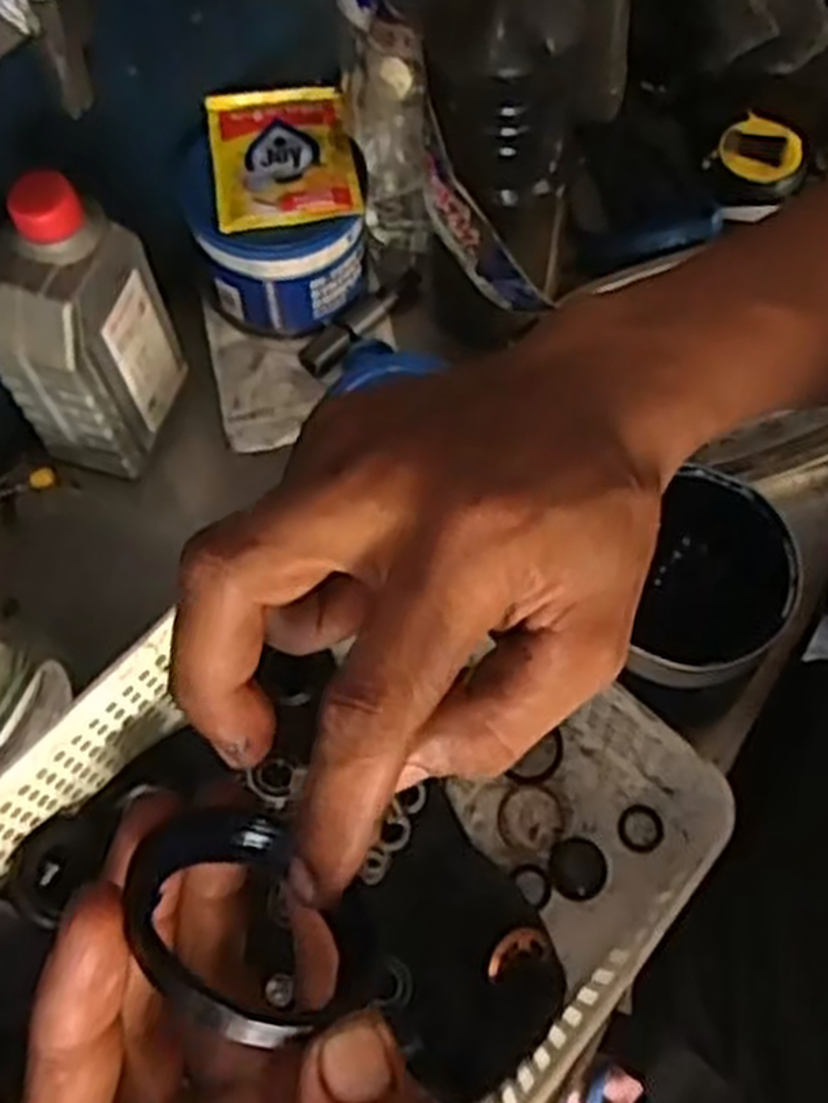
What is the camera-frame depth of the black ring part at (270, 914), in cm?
23.1
